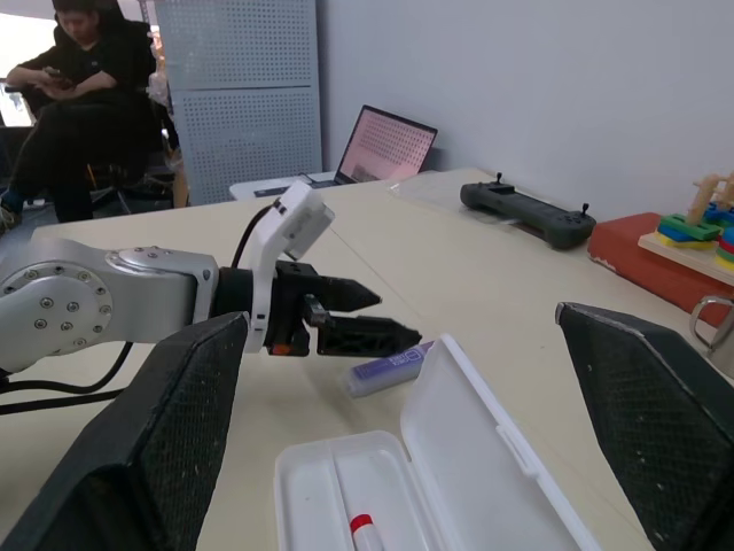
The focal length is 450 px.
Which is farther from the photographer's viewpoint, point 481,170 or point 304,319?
point 481,170

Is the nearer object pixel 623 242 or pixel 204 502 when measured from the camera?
pixel 204 502

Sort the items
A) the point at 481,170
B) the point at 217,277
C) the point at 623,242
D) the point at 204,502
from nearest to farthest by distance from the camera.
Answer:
the point at 204,502, the point at 217,277, the point at 623,242, the point at 481,170

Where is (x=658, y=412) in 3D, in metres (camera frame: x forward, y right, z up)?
(0.069, 0.047, -0.021)

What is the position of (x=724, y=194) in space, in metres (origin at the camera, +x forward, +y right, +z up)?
(0.501, 0.413, 0.091)

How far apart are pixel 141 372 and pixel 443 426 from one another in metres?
0.23

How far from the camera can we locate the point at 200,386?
0.07 metres

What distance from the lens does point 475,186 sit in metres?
0.75

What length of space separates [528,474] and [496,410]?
0.111 feet

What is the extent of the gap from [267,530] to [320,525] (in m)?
0.03

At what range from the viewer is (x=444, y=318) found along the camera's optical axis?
0.47 m

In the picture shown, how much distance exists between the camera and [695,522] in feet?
0.20

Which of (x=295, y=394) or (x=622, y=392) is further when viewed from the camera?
(x=295, y=394)

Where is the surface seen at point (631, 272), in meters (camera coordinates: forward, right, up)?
(0.547, 0.333, 0.003)

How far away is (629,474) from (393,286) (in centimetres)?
45.6

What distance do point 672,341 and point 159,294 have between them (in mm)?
248

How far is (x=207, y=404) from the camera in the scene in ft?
0.25

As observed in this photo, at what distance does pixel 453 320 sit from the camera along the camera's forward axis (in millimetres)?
471

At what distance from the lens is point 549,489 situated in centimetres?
18.9

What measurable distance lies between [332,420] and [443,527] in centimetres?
11.3

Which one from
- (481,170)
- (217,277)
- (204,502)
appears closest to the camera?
(204,502)

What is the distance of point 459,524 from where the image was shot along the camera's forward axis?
0.26m

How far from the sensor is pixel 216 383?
8.2 centimetres
